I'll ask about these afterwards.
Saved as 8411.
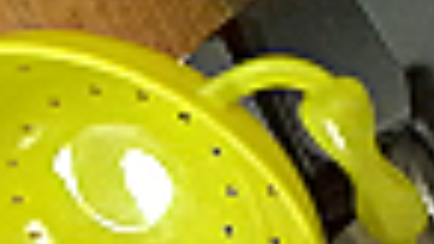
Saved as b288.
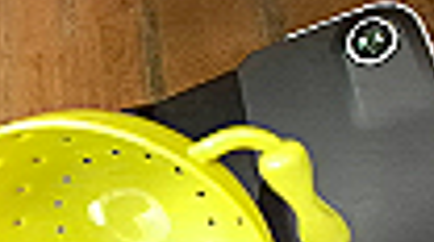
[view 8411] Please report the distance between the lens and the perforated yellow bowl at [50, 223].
Approx. 16.4 centimetres.
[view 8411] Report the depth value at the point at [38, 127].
Approx. 15.5 centimetres.
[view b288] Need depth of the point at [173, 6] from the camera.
Approx. 92.5 centimetres.
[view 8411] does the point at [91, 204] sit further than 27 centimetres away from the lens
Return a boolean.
False
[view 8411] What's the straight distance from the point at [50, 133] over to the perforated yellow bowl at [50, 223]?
Approx. 2.8 centimetres.
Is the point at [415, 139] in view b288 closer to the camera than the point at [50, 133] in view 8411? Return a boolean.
False
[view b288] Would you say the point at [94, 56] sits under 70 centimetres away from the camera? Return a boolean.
False
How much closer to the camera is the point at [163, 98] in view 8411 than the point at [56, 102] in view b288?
96.1 centimetres.
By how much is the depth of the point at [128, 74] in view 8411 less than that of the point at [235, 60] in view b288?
71.1 centimetres.
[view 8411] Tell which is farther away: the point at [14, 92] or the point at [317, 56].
The point at [317, 56].
